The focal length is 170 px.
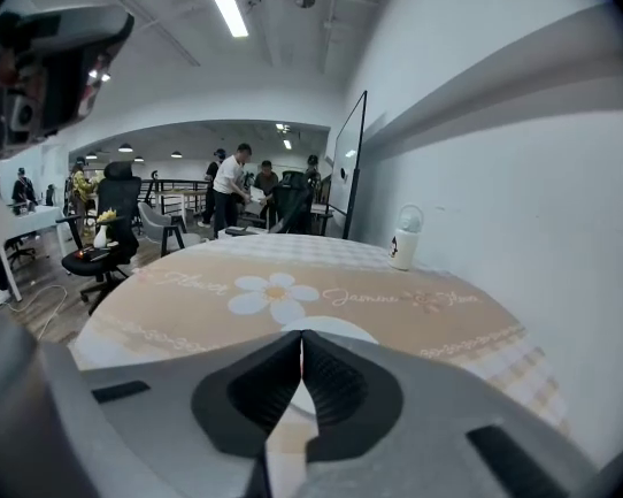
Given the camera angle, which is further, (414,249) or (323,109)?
(323,109)

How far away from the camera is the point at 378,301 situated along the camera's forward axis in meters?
0.36

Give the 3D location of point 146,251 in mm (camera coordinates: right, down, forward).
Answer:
(-2649, 39, 2131)

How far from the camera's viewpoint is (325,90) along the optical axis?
92.71 inches

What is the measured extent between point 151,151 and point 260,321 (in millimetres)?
7955

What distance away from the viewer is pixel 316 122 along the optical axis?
2551mm

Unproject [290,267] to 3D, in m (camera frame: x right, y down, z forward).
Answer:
(-0.058, 0.051, 0.474)

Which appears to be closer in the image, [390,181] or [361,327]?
[361,327]

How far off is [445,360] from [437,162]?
0.90 metres

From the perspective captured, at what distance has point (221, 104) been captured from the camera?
2.40 metres

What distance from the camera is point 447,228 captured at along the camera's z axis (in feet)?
2.20

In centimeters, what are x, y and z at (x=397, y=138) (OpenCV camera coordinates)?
(64.9, -82.2, 110.9)

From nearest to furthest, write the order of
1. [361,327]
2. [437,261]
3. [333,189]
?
[361,327]
[437,261]
[333,189]

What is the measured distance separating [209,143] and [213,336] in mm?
6316

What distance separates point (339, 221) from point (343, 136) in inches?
50.54

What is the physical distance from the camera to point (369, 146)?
151.2 centimetres

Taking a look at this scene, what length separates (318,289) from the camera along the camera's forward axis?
38.2cm

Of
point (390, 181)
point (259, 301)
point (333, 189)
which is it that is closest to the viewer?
point (259, 301)

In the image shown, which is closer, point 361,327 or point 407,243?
point 361,327

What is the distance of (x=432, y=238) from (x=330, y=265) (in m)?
0.61

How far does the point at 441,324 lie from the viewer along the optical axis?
29.0cm

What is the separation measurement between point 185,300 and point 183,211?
3941 mm

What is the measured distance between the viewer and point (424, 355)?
21.8 centimetres
